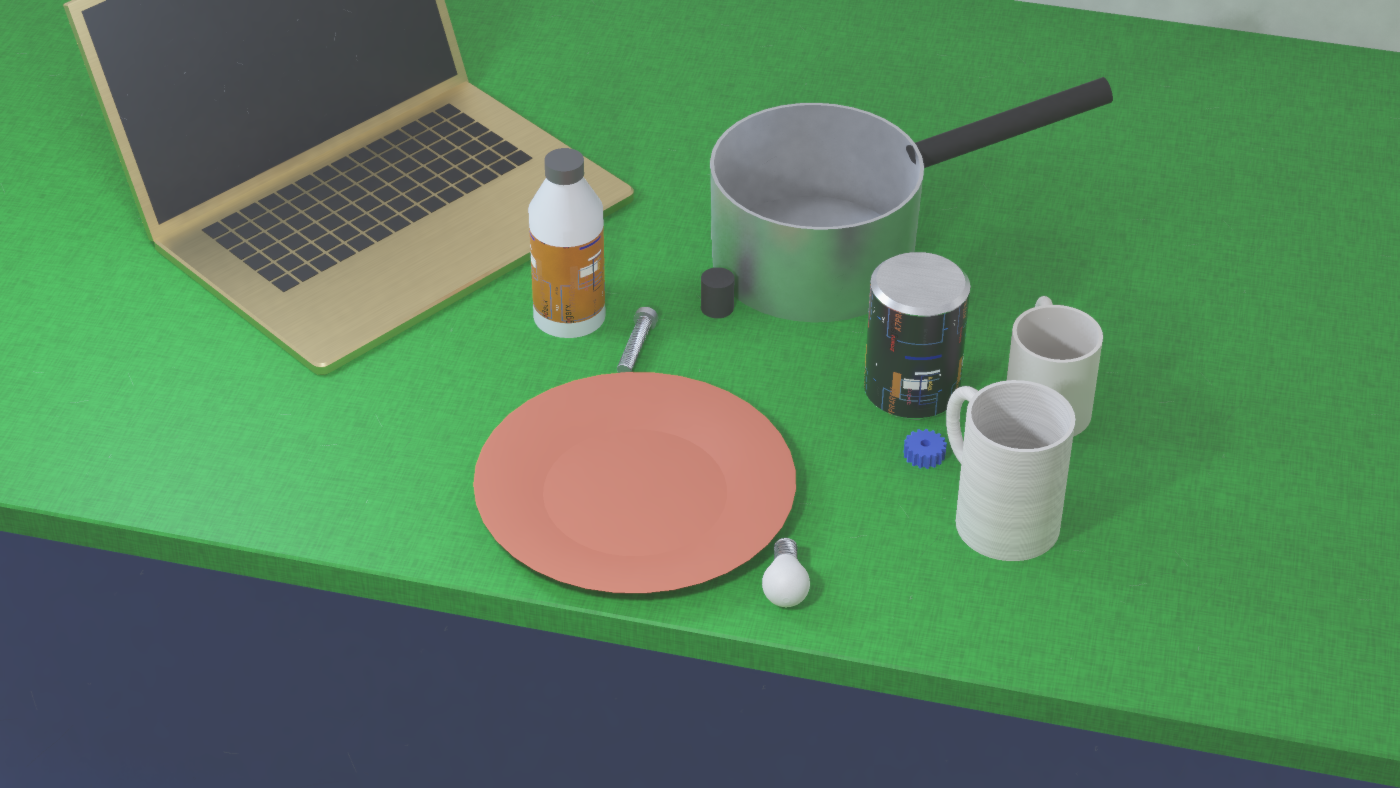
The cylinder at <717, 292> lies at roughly 2.00 m from the camera.
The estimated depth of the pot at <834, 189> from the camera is 2.13 m.
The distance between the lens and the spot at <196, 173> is 2.09 m.
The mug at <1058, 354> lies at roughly 1.94 m from the camera.
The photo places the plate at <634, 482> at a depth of 1.87 m.
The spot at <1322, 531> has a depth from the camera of 1.84 m.
